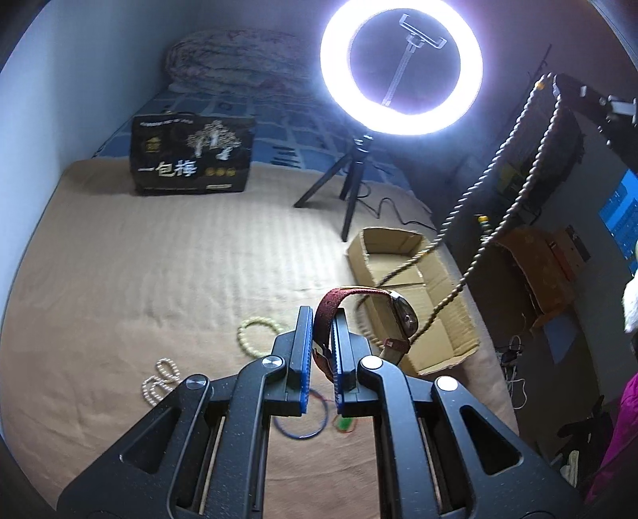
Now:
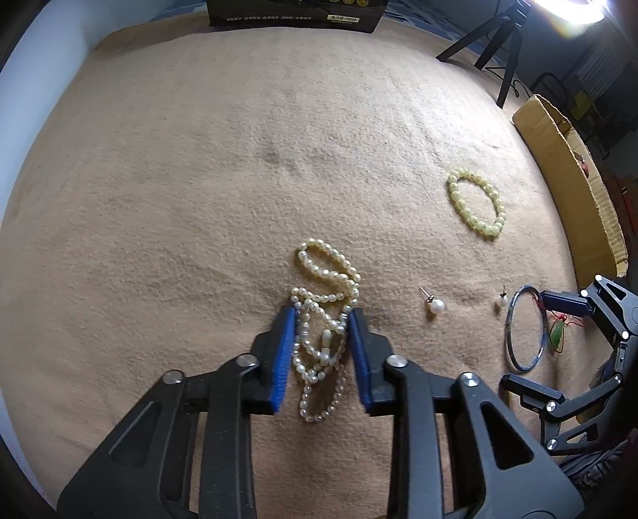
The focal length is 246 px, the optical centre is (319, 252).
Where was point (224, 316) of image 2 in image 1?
[128, 380]
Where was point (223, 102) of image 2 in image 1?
[134, 274]
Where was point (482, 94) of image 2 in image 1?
[324, 234]
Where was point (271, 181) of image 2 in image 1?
[149, 326]
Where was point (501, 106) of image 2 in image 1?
[344, 239]
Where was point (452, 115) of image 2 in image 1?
[269, 272]
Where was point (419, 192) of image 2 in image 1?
[218, 334]
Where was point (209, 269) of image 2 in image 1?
[124, 361]
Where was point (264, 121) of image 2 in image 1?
[150, 292]
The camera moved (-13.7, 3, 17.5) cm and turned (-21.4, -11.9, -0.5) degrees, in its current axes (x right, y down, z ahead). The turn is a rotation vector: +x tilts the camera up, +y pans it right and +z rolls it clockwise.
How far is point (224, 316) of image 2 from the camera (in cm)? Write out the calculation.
In image 1: (128, 380)
Lens distortion: too large to triangulate
Depth ≈ 11.4 cm
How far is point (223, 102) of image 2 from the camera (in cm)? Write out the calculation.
In image 1: (134, 274)
Lens distortion: too large to triangulate
Depth ≈ 15.7 cm
